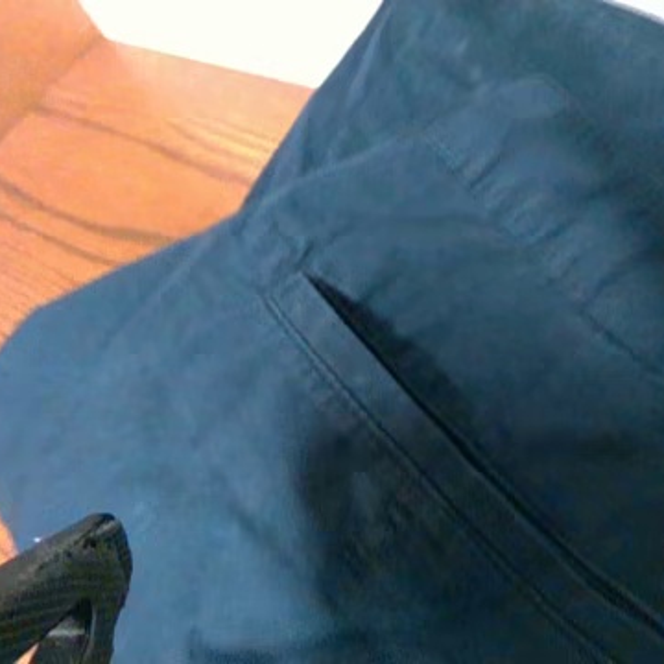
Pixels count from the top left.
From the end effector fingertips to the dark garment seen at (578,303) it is 3.7 in.
